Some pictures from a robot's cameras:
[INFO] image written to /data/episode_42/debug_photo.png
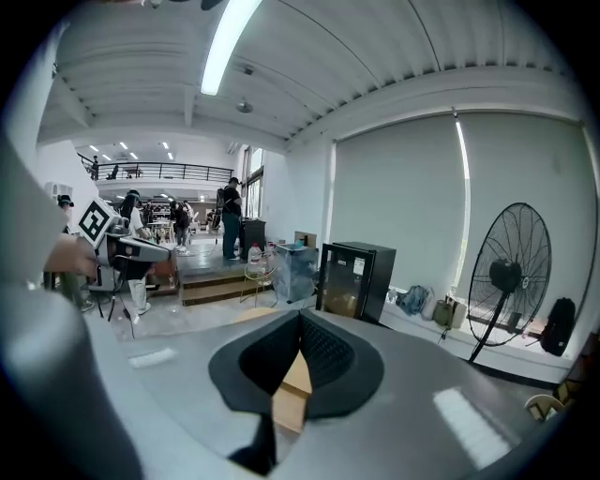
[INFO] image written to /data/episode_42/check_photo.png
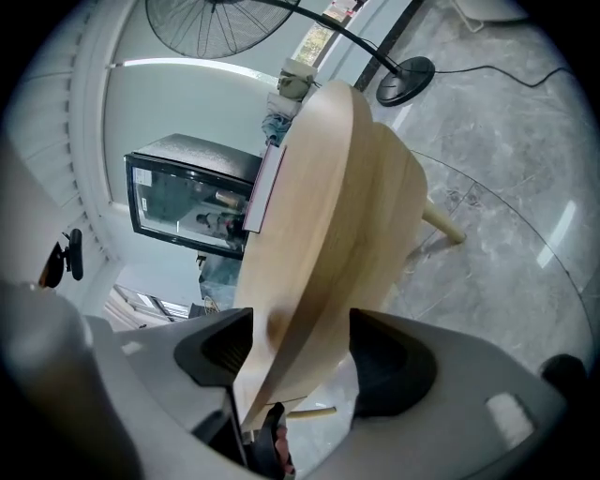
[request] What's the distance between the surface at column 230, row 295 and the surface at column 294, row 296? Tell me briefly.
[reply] Somewhere around 170 centimeters.
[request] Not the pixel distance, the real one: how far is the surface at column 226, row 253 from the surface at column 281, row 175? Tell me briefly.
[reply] Roughly 59 centimeters in a straight line.
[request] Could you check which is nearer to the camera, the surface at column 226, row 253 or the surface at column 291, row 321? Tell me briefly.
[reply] Looks like the surface at column 291, row 321.
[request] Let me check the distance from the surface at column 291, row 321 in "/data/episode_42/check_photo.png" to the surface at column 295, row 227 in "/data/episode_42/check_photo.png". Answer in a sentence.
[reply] That's roughly 5 centimeters.
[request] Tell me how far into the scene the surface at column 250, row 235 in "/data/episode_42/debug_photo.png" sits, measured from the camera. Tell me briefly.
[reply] 303 centimeters from the camera.
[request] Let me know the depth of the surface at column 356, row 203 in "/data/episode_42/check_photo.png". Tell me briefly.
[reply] Looks like 6 centimeters.
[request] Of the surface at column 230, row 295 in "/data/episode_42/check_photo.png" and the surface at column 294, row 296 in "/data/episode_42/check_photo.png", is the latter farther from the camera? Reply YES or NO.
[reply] NO
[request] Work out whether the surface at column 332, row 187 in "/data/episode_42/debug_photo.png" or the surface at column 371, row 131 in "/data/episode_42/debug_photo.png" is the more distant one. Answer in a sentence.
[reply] The more distant is the surface at column 332, row 187 in "/data/episode_42/debug_photo.png".
